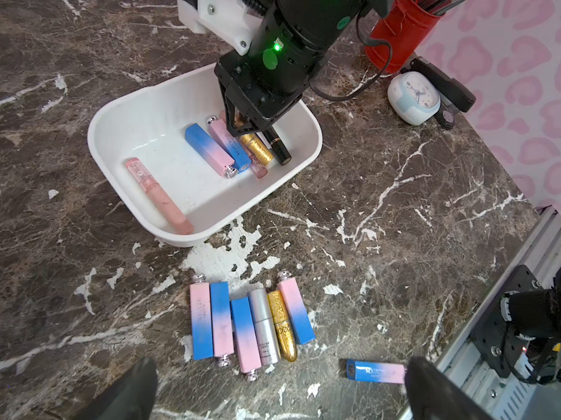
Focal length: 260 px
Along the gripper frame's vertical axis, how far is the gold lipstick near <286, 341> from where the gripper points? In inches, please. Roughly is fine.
6 inches down
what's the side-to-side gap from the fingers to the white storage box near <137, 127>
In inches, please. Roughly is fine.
7 inches left
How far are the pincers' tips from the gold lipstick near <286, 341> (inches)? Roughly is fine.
Roughly 8 inches
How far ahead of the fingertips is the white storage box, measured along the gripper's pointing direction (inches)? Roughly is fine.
Roughly 10 inches
